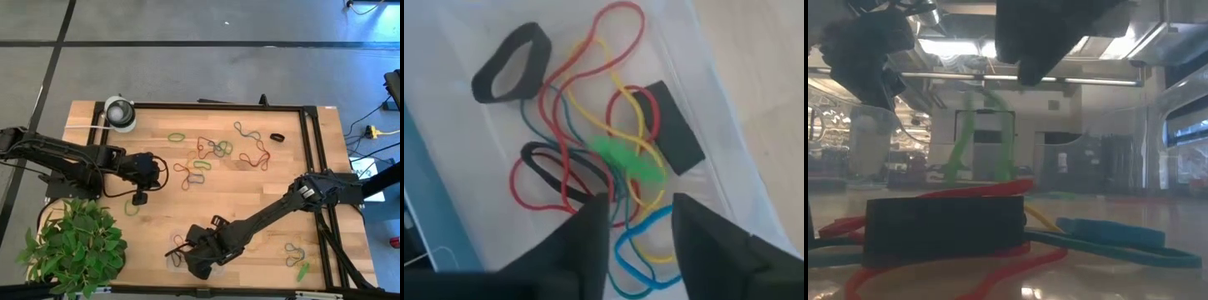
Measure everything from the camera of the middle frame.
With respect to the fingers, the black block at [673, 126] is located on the right.
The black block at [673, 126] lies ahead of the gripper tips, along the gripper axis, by 8.5 cm.
